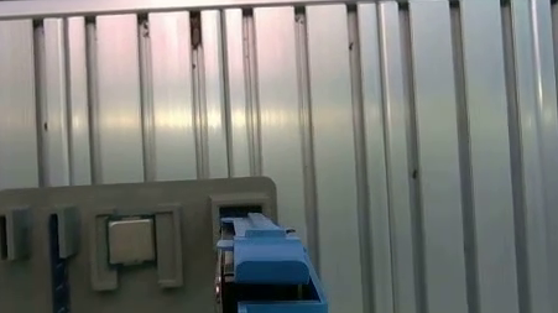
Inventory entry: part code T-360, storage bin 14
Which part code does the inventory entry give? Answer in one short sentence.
The part code is T-360.
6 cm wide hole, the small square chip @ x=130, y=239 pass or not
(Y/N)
Y
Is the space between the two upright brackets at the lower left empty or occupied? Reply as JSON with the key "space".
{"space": "occupied"}
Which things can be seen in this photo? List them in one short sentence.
There is a grey board with slots and brackets, a small square silver chip, a blue gripper-like part and a ribbed silvery panel.
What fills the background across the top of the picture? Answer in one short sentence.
It is a ribbed, silvery metal-looking panel.
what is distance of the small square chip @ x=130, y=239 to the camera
35.1 cm
